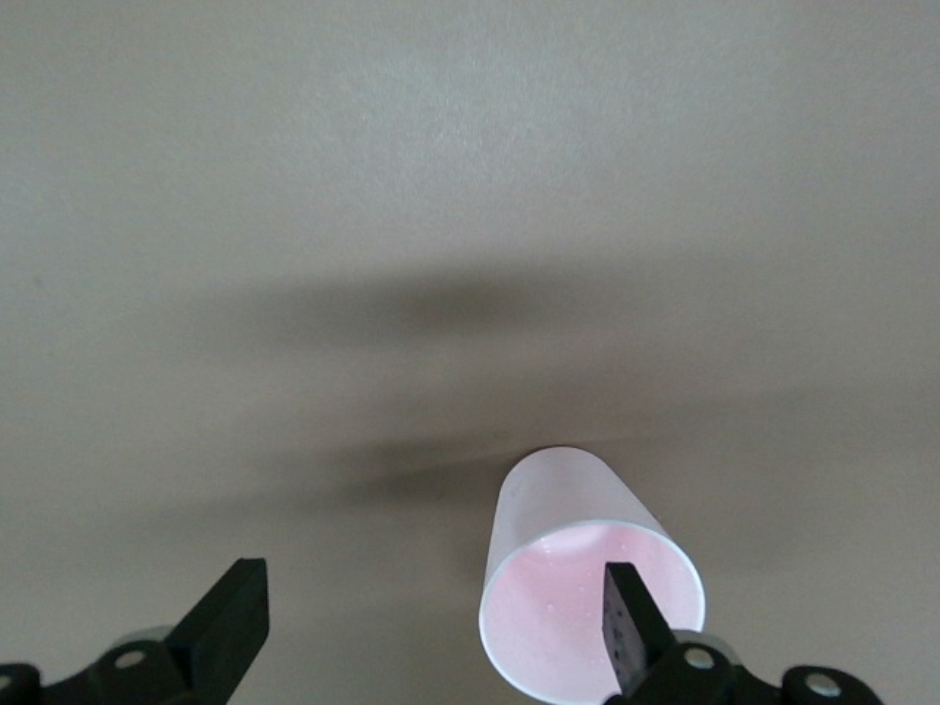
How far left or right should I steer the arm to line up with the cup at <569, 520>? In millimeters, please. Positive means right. 42
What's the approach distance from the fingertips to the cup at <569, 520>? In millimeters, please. 25
